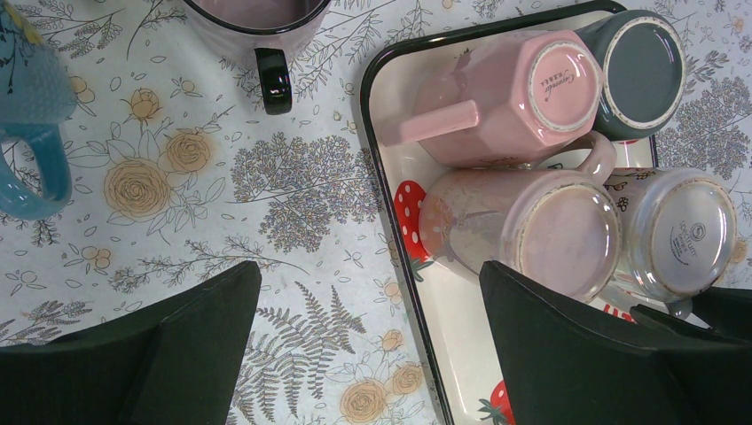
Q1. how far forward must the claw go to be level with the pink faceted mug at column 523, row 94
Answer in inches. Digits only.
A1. 3.7

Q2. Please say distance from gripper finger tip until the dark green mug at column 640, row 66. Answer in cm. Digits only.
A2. 23.1

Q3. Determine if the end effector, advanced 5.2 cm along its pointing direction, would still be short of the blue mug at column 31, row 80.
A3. Yes

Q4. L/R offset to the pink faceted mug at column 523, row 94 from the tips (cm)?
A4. right 7.8

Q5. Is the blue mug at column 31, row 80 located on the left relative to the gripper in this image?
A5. Yes

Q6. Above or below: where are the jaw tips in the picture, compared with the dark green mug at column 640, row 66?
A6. Below

